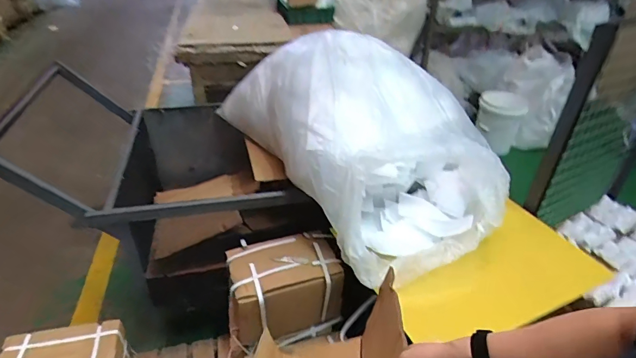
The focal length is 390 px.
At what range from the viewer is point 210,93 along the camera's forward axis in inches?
82.90

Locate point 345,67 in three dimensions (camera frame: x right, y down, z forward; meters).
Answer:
(0.084, -0.336, 1.177)

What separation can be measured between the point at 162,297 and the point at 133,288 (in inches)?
3.94

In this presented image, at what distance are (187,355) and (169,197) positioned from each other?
70.6 cm

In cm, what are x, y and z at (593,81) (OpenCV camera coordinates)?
(81.9, -28.8, 116.0)

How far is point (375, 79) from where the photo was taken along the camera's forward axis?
1.192m

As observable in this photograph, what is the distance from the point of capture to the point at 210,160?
1739 mm

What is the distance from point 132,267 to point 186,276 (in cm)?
17.4

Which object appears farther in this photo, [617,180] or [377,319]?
[617,180]

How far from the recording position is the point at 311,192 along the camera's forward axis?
1.077m

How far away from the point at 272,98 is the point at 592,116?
99.7cm

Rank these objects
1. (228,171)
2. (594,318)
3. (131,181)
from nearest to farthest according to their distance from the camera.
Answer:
(594,318), (131,181), (228,171)

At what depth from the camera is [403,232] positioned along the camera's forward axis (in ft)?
3.749

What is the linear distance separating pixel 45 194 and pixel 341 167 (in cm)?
77.5

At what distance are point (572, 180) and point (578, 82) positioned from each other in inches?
13.66

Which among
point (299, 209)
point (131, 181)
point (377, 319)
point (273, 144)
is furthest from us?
point (131, 181)

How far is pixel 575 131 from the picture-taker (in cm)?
119.4

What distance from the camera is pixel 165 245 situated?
1302 mm

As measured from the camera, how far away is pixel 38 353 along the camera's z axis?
1.092m

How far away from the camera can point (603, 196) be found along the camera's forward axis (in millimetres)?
1634

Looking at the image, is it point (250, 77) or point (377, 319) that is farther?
point (250, 77)

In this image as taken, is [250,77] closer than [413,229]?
No

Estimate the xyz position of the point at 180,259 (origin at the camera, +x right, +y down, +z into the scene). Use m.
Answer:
(-0.466, 0.273, 1.321)
